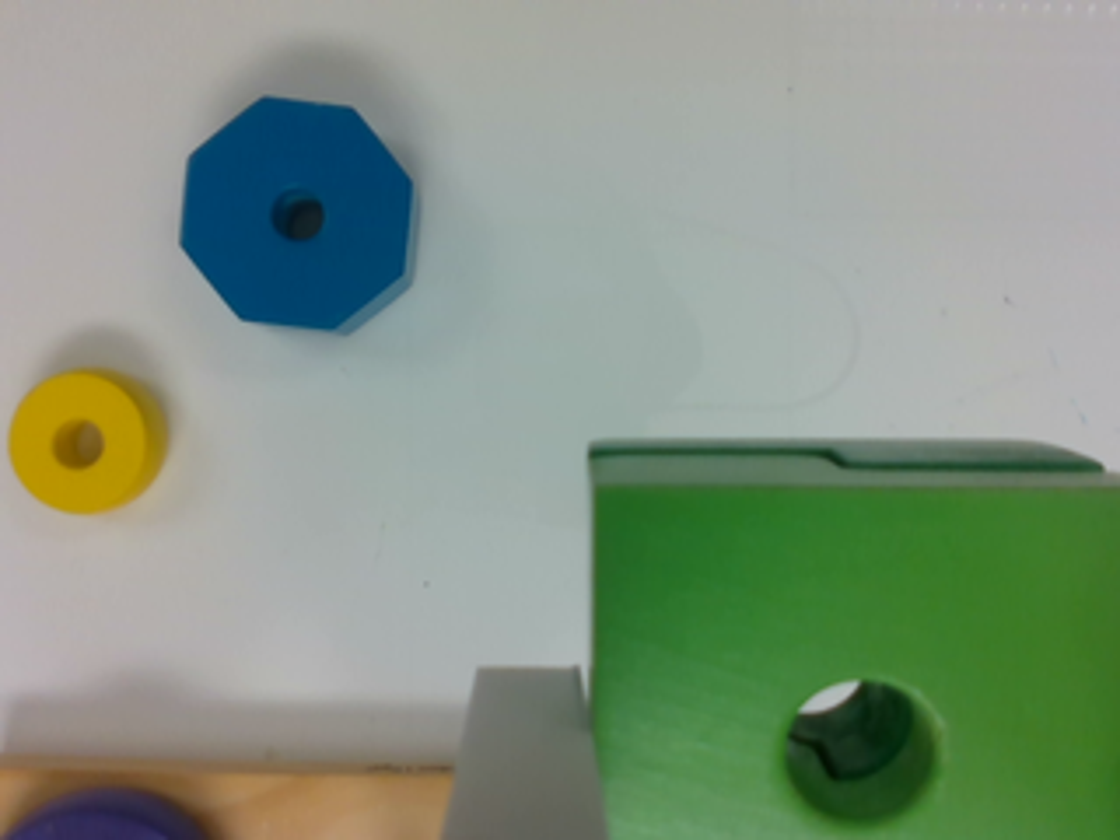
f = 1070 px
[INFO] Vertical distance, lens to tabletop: 37 cm
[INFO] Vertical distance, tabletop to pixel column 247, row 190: 3 cm
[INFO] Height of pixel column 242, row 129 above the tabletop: 3 cm
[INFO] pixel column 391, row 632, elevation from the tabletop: 0 cm
